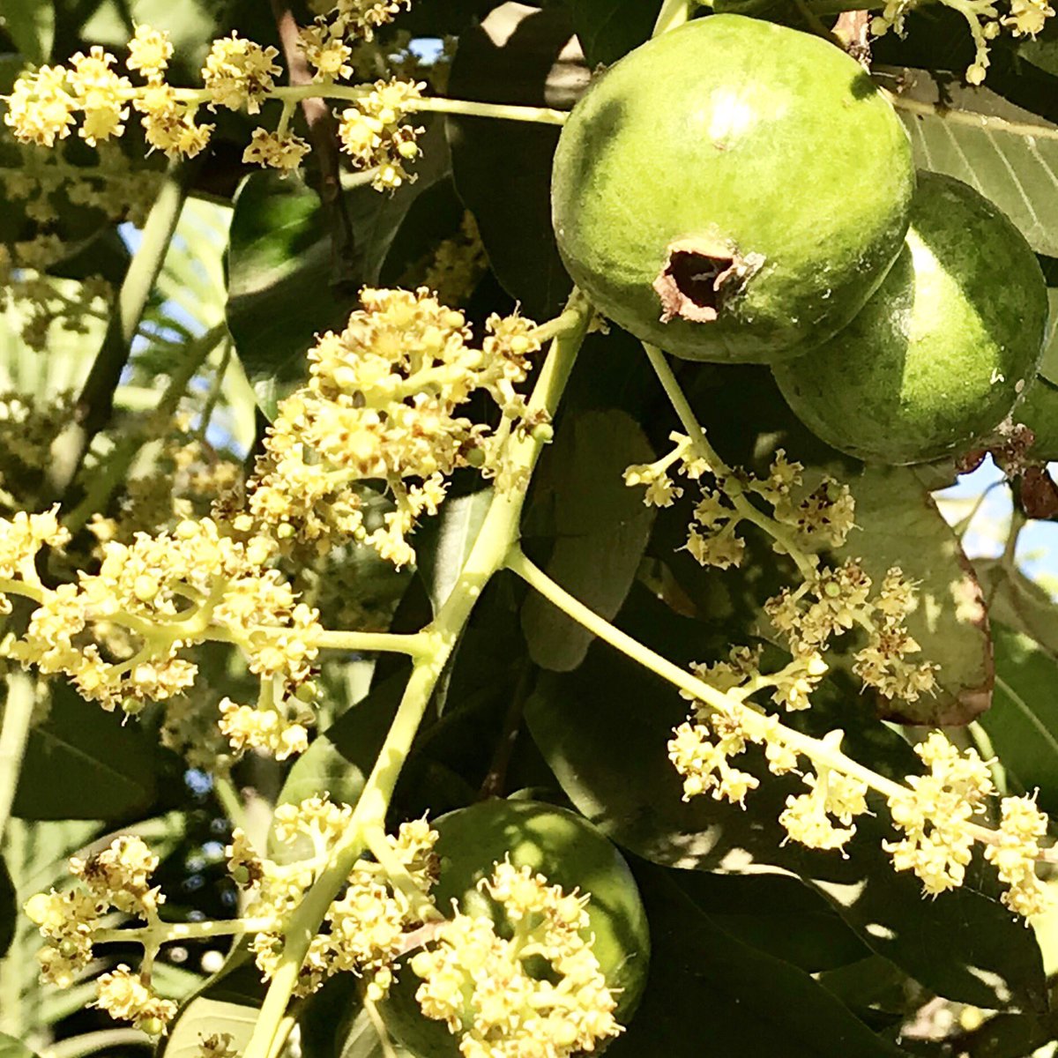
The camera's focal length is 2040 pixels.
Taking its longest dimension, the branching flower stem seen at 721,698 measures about ten centimetres.
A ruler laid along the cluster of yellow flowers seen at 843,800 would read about six centimetres.
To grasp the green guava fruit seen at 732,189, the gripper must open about five centimetres.
